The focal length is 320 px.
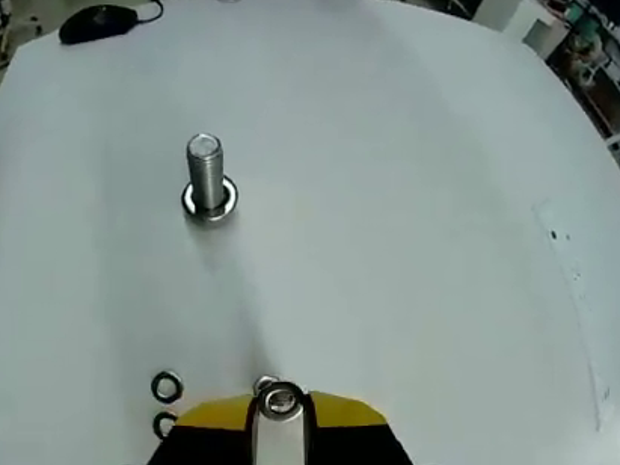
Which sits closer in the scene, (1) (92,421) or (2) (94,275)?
(1) (92,421)

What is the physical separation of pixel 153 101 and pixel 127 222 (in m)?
0.126

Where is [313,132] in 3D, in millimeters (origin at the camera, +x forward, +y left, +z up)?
(267, -4, 87)

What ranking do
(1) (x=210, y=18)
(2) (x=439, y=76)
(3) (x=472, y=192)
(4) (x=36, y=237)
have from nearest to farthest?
(4) (x=36, y=237) < (3) (x=472, y=192) < (1) (x=210, y=18) < (2) (x=439, y=76)

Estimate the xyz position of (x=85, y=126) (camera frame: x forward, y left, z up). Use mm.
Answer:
(223, 197, 101)

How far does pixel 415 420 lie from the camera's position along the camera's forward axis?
0.182 meters

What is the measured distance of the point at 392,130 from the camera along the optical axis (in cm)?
29.2

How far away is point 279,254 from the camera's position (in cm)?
21.1

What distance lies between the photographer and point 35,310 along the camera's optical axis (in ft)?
0.498

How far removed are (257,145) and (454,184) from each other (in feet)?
0.607

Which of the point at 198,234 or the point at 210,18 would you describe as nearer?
the point at 198,234

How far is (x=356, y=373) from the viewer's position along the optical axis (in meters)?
0.188

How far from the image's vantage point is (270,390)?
4.73 inches

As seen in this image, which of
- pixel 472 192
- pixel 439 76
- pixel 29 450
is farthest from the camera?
pixel 439 76

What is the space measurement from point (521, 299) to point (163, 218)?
0.311m

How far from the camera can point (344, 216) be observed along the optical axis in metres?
0.236

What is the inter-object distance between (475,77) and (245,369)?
502 mm

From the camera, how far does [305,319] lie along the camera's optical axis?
196 millimetres

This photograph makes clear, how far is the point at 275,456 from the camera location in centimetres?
15.4

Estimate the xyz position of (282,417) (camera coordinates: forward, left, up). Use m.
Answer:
(0.118, 0.009, -0.077)

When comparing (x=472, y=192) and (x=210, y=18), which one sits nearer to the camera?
(x=472, y=192)

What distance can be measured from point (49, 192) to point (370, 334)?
266 millimetres

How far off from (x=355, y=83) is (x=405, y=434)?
32.2cm
